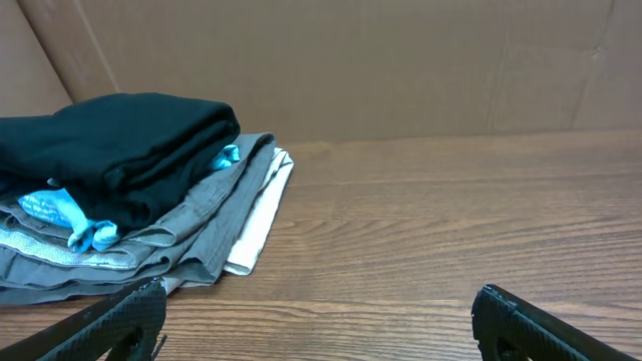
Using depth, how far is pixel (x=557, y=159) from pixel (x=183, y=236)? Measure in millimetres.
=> 528 millimetres
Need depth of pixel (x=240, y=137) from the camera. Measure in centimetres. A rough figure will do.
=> 44 centimetres
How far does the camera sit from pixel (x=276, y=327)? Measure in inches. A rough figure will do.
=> 11 inches
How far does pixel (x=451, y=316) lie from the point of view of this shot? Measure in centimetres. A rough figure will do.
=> 27 centimetres
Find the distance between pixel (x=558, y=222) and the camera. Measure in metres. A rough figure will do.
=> 0.37 metres
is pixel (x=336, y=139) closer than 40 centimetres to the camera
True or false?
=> false
